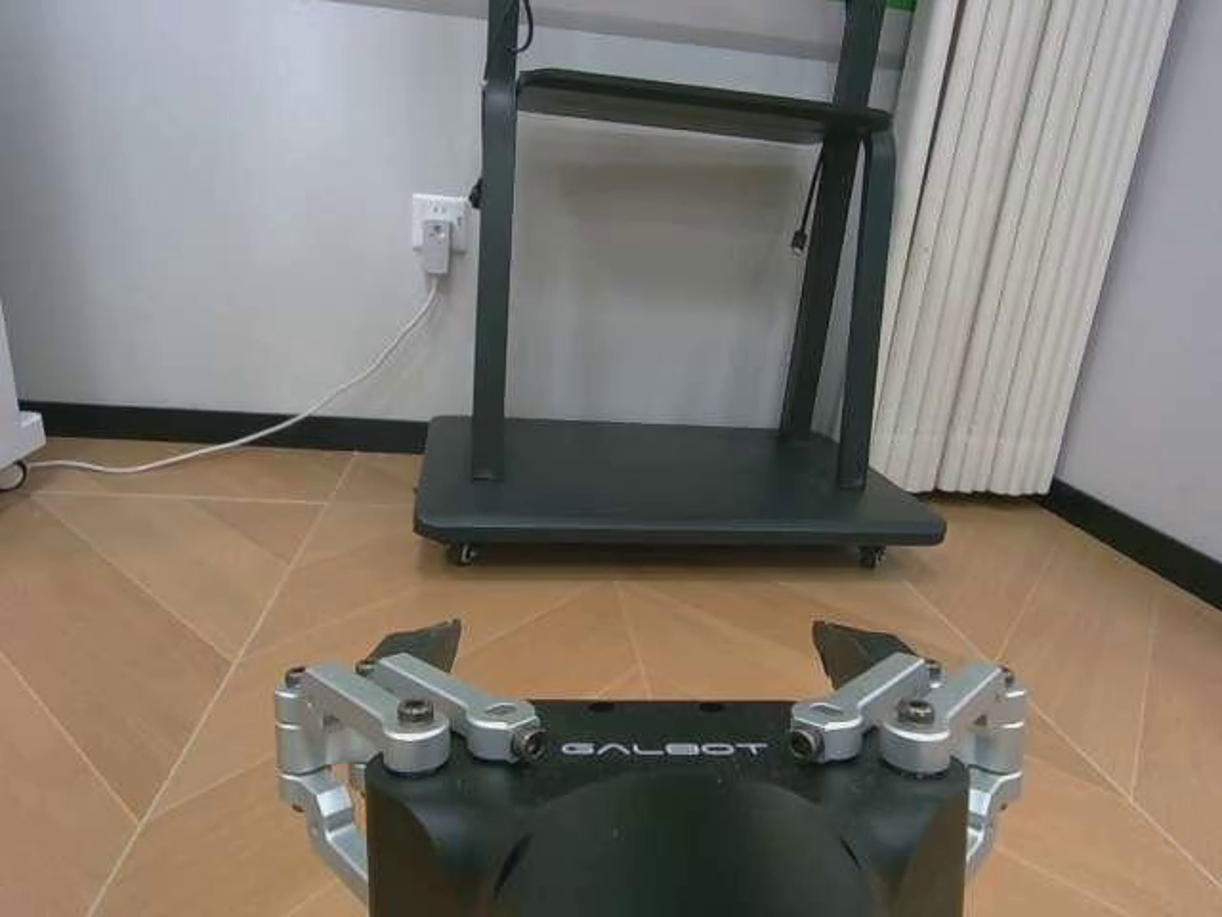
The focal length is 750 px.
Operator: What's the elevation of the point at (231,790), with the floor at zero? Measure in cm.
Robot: 0.0 cm
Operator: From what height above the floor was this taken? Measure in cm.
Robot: 44.9 cm
